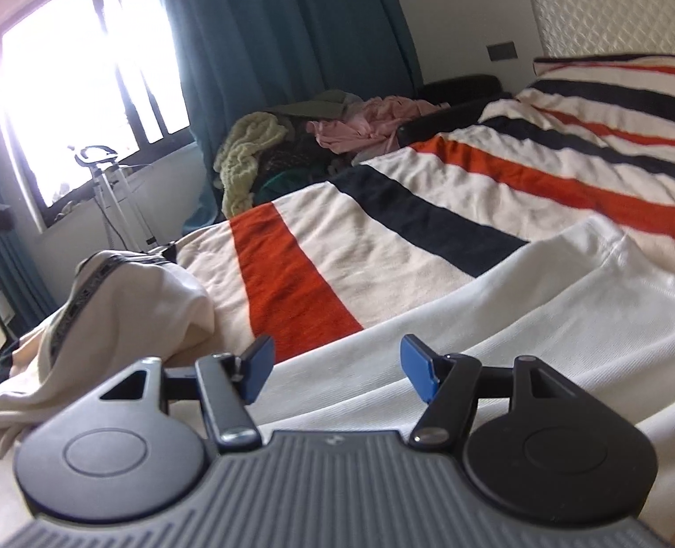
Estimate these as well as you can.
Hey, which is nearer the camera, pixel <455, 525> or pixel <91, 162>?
pixel <455, 525>

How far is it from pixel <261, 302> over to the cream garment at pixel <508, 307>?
26.5 centimetres

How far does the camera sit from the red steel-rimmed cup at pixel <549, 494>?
I can't tell, because I don't see any red steel-rimmed cup.

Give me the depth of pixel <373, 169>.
64.1 centimetres

